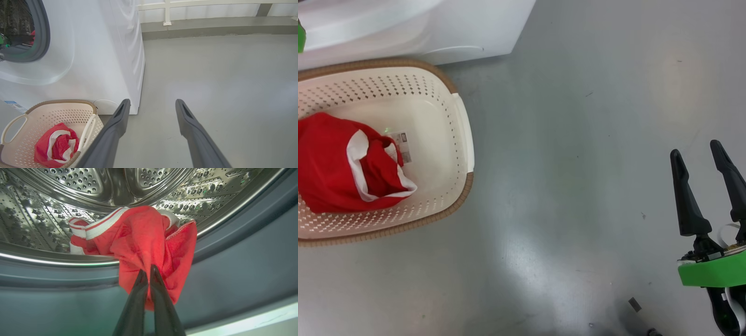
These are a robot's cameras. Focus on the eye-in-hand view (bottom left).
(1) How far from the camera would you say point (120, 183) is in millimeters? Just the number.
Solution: 328
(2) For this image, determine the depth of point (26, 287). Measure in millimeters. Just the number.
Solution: 96
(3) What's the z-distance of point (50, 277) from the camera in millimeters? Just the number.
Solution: 109
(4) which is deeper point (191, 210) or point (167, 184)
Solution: point (167, 184)
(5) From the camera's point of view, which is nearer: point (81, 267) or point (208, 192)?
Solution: point (81, 267)
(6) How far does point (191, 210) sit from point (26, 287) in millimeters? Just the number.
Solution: 325
